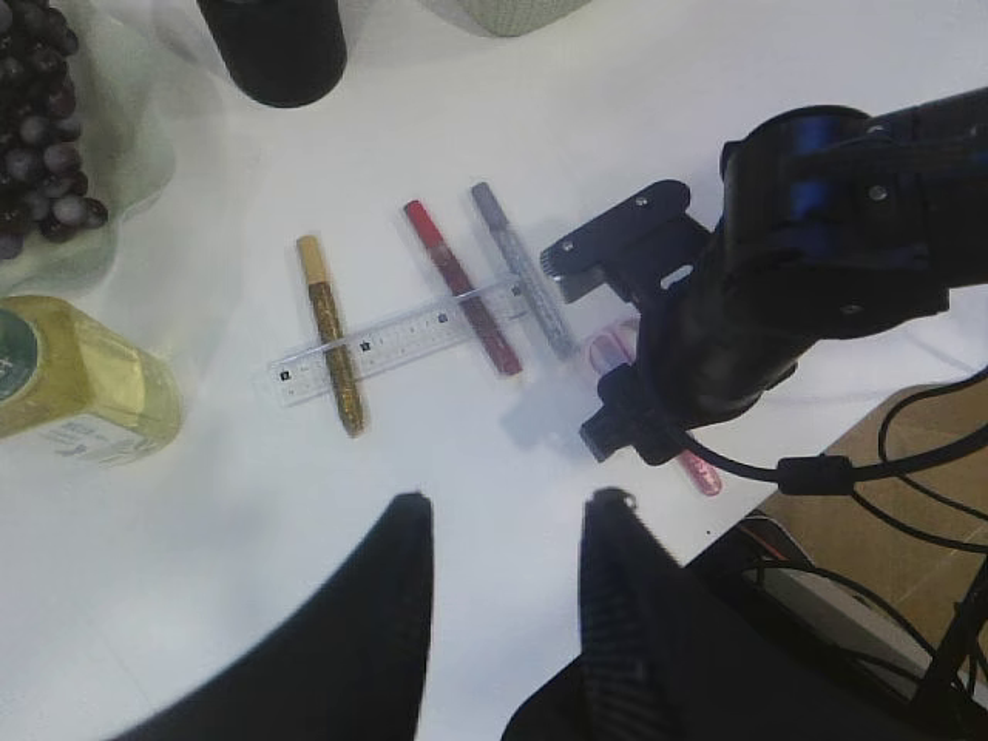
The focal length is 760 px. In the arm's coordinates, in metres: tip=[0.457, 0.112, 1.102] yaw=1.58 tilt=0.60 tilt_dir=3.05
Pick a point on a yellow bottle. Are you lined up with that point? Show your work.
Yellow bottle: at (87, 397)
Where the gripper would land if lowered vertically: (461, 525)
Error right in the image ≈ -0.166 m
Error up in the image ≈ 0.056 m
Image right, in the arm's axes = (cos(yaw), sin(yaw)) = (cos(1.58), sin(1.58)) = (-0.009, 1.000)
Image up, in the arm's axes = (-sin(yaw), cos(yaw)) = (-1.000, -0.009)
Move = error right × image right + error up × image up = -0.166 × (-0.009, 1.000) + 0.056 × (-1.000, -0.009) = (-0.055, -0.167) m
Goal = tip + move = (0.457, 0.112) + (-0.055, -0.167) = (0.402, -0.055) m
Distance to move = √((-0.055)² + (-0.167)²) = 0.176 m
Lined up (within 0.02 m)? 0.176 ≥ 0.02, so no
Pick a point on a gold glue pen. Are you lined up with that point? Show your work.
Gold glue pen: at (314, 266)
Where the gripper would land if lowered vertically: (461, 525)
Error right in the image ≈ -0.095 m
Error up in the image ≈ 0.158 m
Image right, in the arm's axes = (cos(yaw), sin(yaw)) = (cos(1.58), sin(1.58)) = (-0.009, 1.000)
Image up, in the arm's axes = (-sin(yaw), cos(yaw)) = (-1.000, -0.009)
Move = error right × image right + error up × image up = -0.095 × (-0.009, 1.000) + 0.158 × (-1.000, -0.009) = (-0.157, -0.096) m
Goal = tip + move = (0.457, 0.112) + (-0.157, -0.096) = (0.300, 0.016) m
Distance to move = √((-0.157)² + (-0.096)²) = 0.184 m
Lined up (within 0.02 m)? 0.184 ≥ 0.02, so no
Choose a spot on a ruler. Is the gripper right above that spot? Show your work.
Ruler: at (437, 324)
Where the gripper would land if lowered vertically: (461, 525)
Error right in the image ≈ -0.017 m
Error up in the image ≈ 0.122 m
Image right, in the arm's axes = (cos(yaw), sin(yaw)) = (cos(1.58), sin(1.58)) = (-0.009, 1.000)
Image up, in the arm's axes = (-sin(yaw), cos(yaw)) = (-1.000, -0.009)
Move = error right × image right + error up × image up = -0.017 × (-0.009, 1.000) + 0.122 × (-1.000, -0.009) = (-0.122, -0.018) m
Goal = tip + move = (0.457, 0.112) + (-0.122, -0.018) = (0.335, 0.094) m
Distance to move = √((-0.122)² + (-0.018)²) = 0.123 m
Lined up (within 0.02 m)? 0.123 ≥ 0.02, so no
